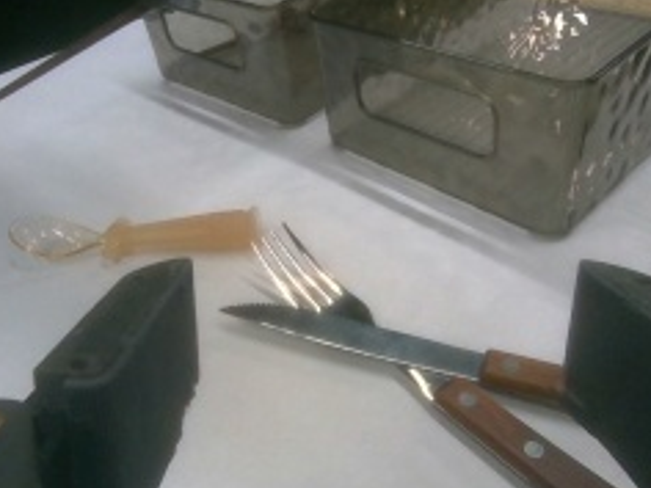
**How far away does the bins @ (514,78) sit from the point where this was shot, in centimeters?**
I'd say 23.1 cm.

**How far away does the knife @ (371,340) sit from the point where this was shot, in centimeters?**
I'd say 22.9 cm.

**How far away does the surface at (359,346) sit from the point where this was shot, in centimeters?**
I'd say 22.8 cm.

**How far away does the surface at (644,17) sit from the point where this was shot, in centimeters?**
I'd say 42.7 cm.

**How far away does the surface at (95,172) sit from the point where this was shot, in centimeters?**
I'd say 36.8 cm.

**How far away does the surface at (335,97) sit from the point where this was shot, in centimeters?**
I'd say 32.6 cm.

